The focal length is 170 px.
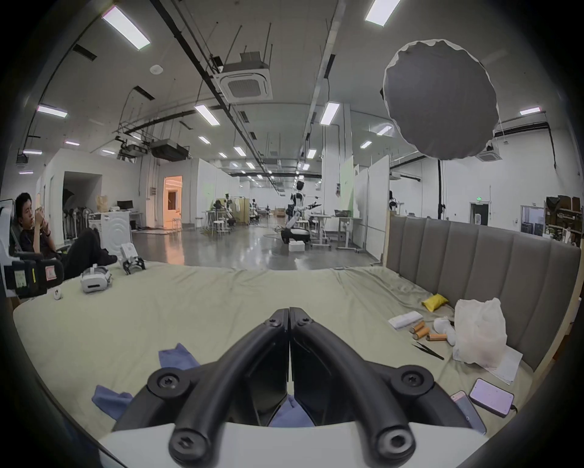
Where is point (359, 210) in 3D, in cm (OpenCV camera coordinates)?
(150.2, -53.0, 368.7)

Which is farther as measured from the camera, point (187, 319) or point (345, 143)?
point (345, 143)

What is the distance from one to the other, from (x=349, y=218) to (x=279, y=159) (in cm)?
514.4

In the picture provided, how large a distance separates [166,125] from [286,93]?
15.811 ft

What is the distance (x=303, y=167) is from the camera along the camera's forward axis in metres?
7.067

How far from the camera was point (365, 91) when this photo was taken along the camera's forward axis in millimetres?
3751

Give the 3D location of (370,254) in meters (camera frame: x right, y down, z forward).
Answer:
(1.517, 0.387, 3.122)

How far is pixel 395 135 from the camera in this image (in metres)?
5.781

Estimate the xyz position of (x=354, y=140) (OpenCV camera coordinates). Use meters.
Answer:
(2.620, -3.960, 6.267)

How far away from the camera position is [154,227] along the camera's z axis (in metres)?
5.760

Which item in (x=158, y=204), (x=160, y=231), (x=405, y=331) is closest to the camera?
(x=405, y=331)

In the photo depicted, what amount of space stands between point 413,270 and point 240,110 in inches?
285.99

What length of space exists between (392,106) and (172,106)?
22.253 feet

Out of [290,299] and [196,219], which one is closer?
[290,299]

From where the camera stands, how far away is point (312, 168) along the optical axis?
23.441 feet

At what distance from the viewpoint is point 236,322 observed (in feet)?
1.650

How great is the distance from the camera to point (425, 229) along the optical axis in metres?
0.691

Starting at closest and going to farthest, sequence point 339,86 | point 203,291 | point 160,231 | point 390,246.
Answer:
point 203,291, point 390,246, point 339,86, point 160,231

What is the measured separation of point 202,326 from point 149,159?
26.889 feet

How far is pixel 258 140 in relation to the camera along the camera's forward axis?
6.996 meters

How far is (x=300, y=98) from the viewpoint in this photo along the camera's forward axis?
4668mm

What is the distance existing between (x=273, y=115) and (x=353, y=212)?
5.075 m
